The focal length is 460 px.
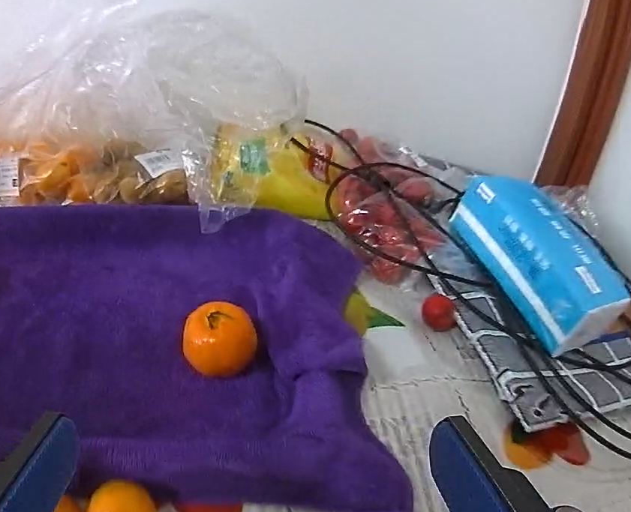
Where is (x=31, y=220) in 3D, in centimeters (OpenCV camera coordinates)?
(-22.1, -3.2, 31.5)

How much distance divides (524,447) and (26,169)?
1.488 ft

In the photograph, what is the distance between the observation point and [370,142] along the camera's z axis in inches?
18.93

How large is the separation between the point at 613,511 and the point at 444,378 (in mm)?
161

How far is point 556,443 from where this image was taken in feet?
0.887

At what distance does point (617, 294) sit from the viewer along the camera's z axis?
31.4 cm

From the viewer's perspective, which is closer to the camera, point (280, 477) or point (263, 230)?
point (280, 477)

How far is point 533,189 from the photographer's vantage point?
1.290 ft

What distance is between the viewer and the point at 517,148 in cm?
57.9

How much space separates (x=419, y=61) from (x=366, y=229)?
240mm

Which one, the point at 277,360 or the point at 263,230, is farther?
the point at 263,230

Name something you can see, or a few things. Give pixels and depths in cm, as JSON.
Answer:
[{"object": "small red fruit", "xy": [439, 312], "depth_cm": 33.6}, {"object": "purple towel", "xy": [111, 351], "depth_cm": 26.4}, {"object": "blue tissue pack", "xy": [542, 254], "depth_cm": 32.6}, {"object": "round mandarin", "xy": [220, 338], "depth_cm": 24.9}]

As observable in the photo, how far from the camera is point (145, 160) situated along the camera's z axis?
1.276 ft

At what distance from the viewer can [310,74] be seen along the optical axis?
47.9 cm

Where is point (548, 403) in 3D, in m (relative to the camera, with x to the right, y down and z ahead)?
(0.161, 0.095, 0.275)

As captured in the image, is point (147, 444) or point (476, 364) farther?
point (476, 364)

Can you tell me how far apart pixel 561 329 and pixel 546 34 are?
389mm

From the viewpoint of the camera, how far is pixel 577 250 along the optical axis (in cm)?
33.6
